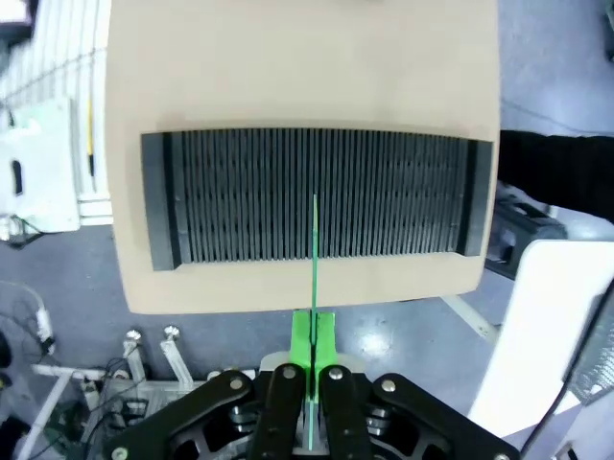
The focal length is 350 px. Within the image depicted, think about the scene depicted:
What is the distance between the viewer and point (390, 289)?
539mm

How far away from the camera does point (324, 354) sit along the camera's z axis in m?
0.12

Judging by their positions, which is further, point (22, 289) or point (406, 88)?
point (22, 289)

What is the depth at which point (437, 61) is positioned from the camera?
1.442 ft

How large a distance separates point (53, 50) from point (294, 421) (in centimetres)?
71.8

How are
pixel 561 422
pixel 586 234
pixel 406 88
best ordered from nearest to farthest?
pixel 406 88, pixel 586 234, pixel 561 422

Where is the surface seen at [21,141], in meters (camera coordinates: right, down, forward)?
(-0.535, -0.181, 0.462)

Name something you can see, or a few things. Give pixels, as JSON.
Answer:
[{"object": "BCB", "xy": [314, 288]}, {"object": "slotted rack", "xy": [317, 196]}]

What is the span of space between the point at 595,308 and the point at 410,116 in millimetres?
764

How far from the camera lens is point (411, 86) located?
448 millimetres

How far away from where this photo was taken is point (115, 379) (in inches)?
56.32

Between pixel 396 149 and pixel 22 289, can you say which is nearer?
pixel 396 149

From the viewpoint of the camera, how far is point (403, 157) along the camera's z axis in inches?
18.00

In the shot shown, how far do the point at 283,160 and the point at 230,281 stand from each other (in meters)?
0.19

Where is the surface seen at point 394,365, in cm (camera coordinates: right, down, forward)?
(47.6, 69.5, 174.5)

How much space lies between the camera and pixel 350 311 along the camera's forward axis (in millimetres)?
1589

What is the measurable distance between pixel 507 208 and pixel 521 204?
0.596ft

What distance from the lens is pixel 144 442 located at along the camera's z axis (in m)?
0.07
